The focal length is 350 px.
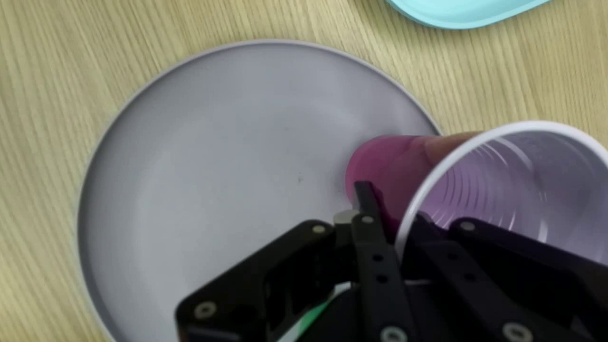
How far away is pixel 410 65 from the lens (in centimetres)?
24.2

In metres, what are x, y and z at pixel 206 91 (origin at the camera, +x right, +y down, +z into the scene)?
(-0.067, -0.054, 0.234)

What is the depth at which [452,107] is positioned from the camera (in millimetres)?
247

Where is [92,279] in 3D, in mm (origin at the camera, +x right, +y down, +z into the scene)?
(-150, 75, 244)

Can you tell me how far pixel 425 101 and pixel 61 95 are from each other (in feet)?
0.808

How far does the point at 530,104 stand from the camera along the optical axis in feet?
0.814

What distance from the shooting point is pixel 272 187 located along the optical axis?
244mm

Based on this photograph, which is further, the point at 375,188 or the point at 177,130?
the point at 177,130

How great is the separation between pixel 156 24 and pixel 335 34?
119 millimetres

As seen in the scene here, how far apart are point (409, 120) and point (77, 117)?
22.5cm

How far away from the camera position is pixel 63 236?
244mm

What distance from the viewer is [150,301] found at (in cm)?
25.0

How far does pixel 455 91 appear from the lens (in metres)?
0.245

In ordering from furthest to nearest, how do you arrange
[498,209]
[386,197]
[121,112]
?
[121,112]
[498,209]
[386,197]

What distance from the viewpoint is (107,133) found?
0.767ft

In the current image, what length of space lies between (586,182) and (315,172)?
14.9 cm

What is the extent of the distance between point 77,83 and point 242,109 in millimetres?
109

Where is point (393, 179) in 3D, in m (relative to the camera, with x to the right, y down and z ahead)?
(0.036, 0.004, 0.145)

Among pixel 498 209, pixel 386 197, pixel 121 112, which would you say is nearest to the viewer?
pixel 386 197

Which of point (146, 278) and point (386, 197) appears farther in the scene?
point (146, 278)

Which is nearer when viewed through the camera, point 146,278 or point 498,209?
point 498,209

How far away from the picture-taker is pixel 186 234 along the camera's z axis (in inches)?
9.67
